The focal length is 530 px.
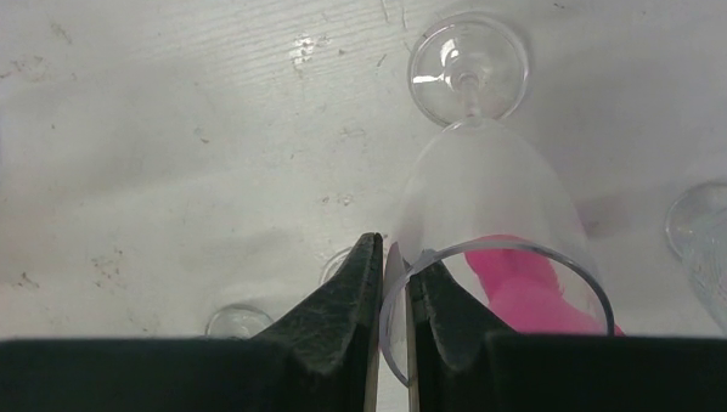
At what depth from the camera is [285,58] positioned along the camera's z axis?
1.049ft

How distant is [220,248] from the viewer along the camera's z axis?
375 millimetres

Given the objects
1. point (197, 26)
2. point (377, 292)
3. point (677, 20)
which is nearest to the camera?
point (377, 292)

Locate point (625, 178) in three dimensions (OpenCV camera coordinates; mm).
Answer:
(162, -17, 314)

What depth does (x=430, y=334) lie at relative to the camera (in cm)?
7.9

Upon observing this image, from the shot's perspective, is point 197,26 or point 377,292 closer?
point 377,292

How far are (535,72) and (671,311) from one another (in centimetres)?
18.8

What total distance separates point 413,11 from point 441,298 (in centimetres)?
24.1

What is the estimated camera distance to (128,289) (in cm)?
39.9

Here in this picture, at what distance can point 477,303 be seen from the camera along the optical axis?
0.091 m

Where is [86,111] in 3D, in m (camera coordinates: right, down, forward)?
(-0.179, -0.062, 0.352)

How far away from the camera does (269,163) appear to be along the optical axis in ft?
1.135

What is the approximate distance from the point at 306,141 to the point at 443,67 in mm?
97

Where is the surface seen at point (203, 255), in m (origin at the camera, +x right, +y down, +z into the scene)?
(-0.110, 0.034, 0.379)

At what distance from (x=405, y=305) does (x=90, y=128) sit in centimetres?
31.4

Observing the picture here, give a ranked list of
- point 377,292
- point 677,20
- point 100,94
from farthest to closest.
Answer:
point 100,94, point 677,20, point 377,292

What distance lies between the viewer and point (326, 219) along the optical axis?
0.354 metres

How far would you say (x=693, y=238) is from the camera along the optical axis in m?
0.287

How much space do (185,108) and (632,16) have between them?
0.903 feet

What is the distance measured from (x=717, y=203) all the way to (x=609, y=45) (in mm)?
113

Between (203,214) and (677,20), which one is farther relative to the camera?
(203,214)

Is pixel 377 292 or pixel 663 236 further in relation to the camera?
pixel 663 236

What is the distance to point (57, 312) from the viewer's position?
16.38 inches
